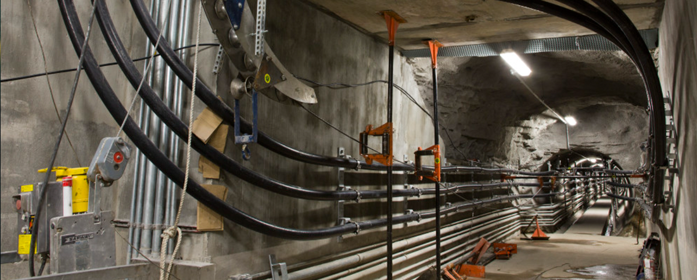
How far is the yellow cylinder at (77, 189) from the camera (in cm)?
227.5
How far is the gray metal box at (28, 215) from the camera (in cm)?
229.3
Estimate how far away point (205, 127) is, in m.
2.662
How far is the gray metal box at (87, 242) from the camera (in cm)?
218.4
